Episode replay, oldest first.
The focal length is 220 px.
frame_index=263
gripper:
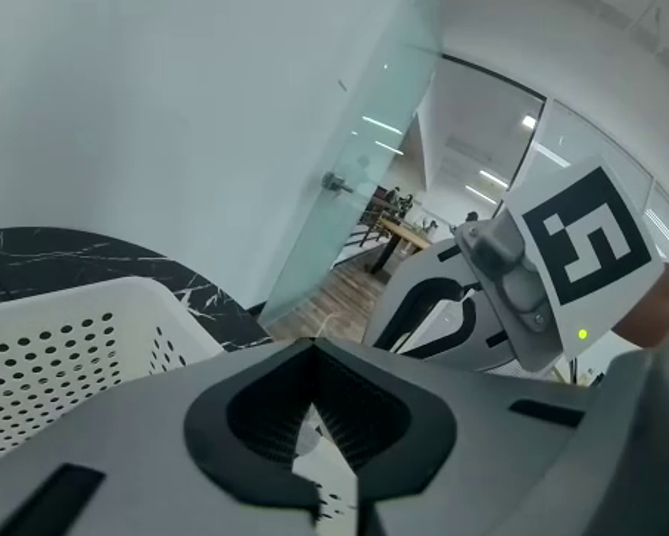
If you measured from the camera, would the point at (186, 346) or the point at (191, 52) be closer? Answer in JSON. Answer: {"value": "point at (186, 346)"}
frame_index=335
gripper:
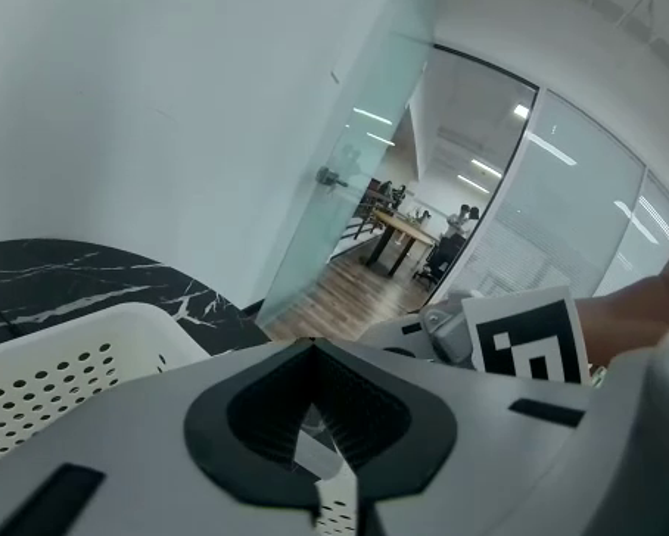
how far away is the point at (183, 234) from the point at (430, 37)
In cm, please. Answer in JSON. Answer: {"value_cm": 217.0}
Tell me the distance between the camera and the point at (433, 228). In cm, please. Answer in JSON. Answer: {"value_cm": 328.6}
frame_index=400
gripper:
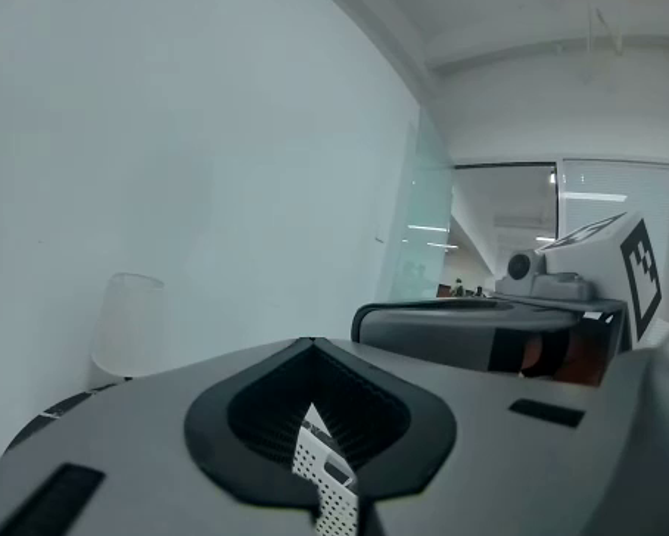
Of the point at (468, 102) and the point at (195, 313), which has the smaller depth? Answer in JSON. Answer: {"value": "point at (195, 313)"}
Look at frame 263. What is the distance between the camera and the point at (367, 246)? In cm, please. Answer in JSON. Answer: {"value_cm": 349.9}
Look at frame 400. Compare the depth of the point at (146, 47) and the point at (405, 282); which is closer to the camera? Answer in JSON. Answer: {"value": "point at (146, 47)"}
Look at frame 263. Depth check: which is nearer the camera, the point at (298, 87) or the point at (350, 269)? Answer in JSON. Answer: {"value": "point at (298, 87)"}
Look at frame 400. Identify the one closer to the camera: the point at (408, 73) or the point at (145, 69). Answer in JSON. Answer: {"value": "point at (145, 69)"}
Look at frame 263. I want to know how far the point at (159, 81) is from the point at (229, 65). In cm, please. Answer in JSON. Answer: {"value_cm": 18.8}
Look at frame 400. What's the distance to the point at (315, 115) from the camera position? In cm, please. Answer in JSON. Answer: {"value_cm": 75.5}
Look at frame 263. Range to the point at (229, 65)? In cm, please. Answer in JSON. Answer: {"value_cm": 37.9}
